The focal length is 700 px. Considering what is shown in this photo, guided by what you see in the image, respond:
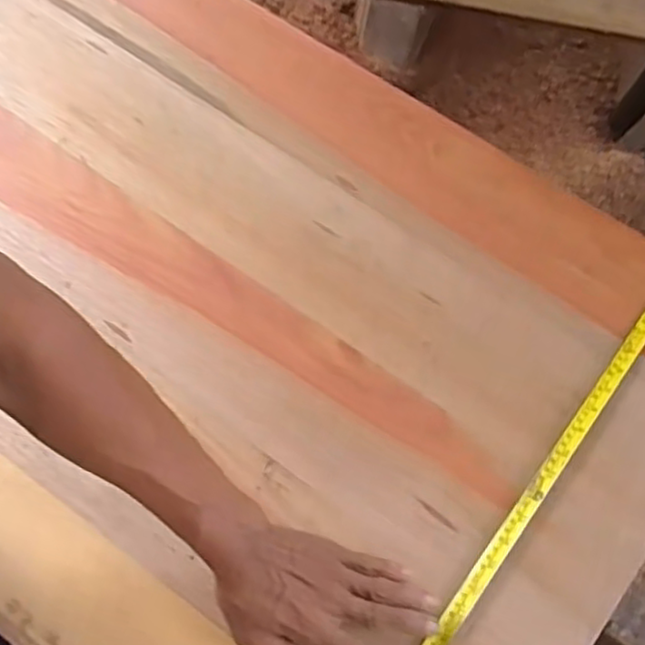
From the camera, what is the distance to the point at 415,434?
2.082 feet

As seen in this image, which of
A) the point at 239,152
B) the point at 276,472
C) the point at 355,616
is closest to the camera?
the point at 355,616

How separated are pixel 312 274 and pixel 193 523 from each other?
0.310 m

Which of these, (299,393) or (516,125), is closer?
(299,393)

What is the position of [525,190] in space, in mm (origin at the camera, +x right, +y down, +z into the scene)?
(208, -124, 749)

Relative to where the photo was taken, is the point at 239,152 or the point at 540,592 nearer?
the point at 540,592

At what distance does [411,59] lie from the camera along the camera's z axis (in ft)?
3.840

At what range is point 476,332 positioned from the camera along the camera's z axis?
2.245 feet

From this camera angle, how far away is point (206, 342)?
2.203 ft

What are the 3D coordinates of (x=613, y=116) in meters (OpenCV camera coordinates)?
(0.442, -0.292, 1.131)

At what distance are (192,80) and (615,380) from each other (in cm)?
54.4

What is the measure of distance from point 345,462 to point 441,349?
148mm

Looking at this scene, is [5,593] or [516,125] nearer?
[5,593]

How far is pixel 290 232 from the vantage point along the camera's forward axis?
0.737 meters

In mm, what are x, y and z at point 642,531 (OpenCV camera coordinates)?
(280, 184, 575)

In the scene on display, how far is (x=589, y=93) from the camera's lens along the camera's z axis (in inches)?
44.66

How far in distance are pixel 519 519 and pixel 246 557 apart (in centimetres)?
24.3

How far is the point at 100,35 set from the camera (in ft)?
2.801

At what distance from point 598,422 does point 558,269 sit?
0.541 ft

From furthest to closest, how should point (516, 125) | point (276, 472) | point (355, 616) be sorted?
point (516, 125) > point (276, 472) > point (355, 616)

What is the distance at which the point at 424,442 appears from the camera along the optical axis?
63.1 centimetres

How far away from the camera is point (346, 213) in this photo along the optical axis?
0.750 metres

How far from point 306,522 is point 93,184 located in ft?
1.354
